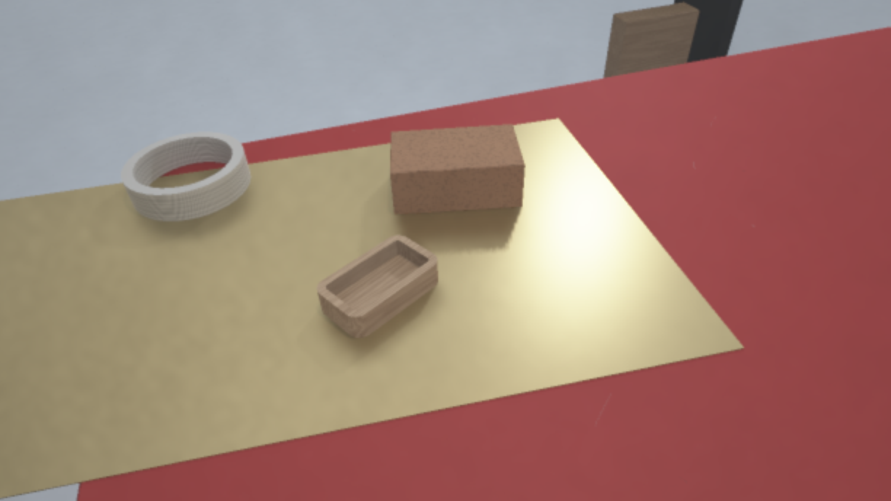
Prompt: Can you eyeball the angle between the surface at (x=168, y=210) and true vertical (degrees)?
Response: 0 deg.

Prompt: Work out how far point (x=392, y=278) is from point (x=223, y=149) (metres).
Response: 0.215 meters.

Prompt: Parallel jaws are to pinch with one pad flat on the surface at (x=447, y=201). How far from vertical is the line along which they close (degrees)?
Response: 90 deg.

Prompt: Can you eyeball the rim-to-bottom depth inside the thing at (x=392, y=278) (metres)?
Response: 0.012 meters.

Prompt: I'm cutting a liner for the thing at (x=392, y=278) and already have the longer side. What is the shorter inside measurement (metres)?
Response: 0.030 meters.

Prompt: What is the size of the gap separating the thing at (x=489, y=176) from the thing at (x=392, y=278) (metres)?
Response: 0.046 meters.

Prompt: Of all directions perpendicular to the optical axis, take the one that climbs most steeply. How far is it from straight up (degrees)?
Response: 40 deg.

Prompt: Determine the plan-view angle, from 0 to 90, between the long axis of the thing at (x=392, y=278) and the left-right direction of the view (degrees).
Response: 46 deg.

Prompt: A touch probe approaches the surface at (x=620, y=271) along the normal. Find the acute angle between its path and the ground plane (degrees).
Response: 90 deg.

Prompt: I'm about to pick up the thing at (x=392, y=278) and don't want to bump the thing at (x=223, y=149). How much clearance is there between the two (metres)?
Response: 0.141 meters.

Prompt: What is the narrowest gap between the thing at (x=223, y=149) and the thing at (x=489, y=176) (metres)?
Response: 0.118 meters.

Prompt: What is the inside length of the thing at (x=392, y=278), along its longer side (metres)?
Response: 0.060 meters.

